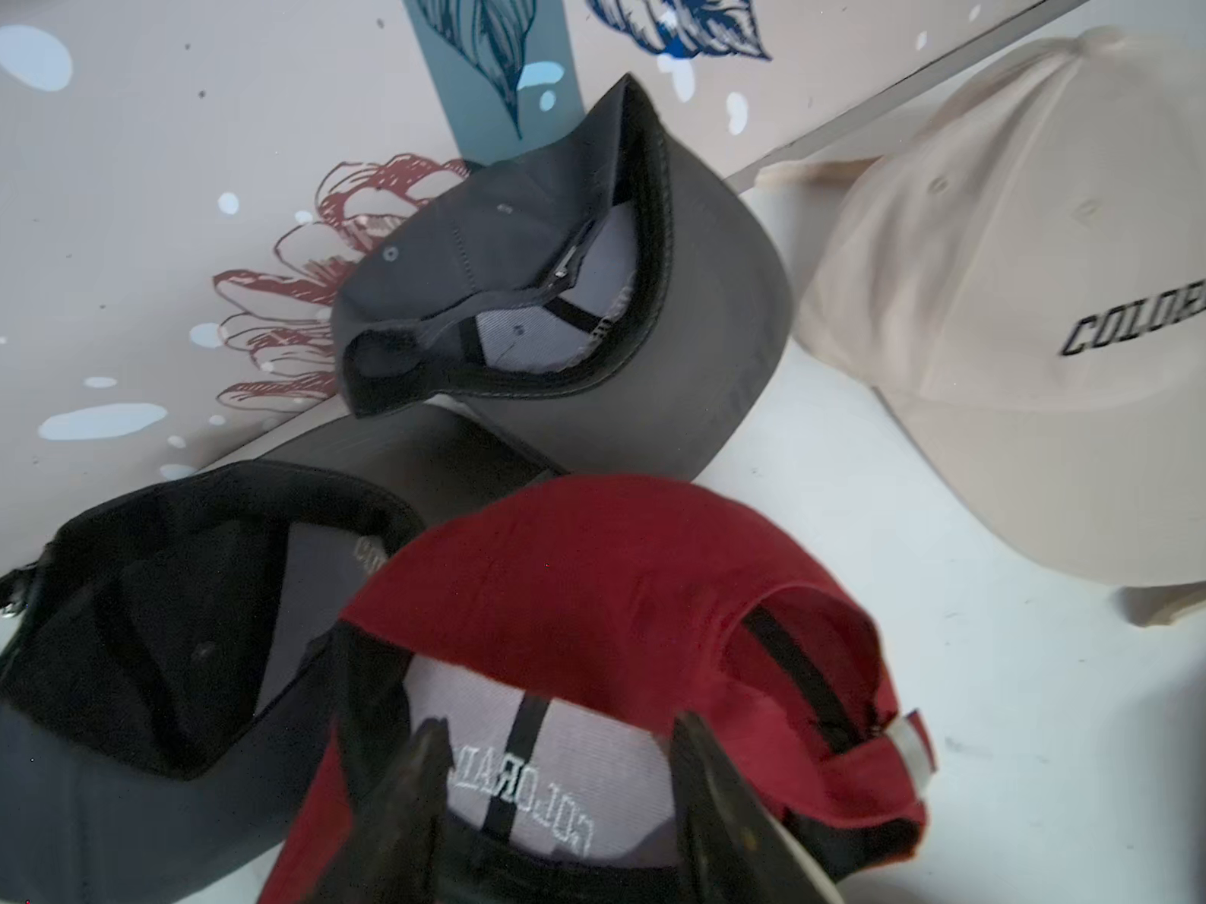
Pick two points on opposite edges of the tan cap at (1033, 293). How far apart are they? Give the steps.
True size ~ 23.0 cm
Edges: (1001, 59), (1072, 573)
Size in the image = sqrt((1072 - 1001)**2 + (573 - 59)**2) = 519 px
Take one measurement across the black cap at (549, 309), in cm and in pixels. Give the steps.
True size ~ 21.0 cm
Edges: (447, 192), (695, 475)
Size in the image = sqrt((695 - 447)**2 + (475 - 192)**2) = 376 px
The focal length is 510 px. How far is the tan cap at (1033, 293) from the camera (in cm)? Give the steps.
Depth = focal length * true size / size in the image = 510 * 23.0 / 519 = 22.6 cm
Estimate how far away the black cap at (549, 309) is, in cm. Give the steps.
Depth = focal length * true size / size in the image = 510 * 21.0 / 376 = 28.5 cm
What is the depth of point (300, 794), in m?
0.161
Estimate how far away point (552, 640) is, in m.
0.125
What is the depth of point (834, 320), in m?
0.290
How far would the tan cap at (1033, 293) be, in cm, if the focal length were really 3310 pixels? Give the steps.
Depth = focal length * true size / size in the image = 3310 * 23.0 / 519 = 146.7 cm
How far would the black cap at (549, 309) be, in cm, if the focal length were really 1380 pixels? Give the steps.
Depth = focal length * true size / size in the image = 1380 * 21.0 / 376 = 77.1 cm
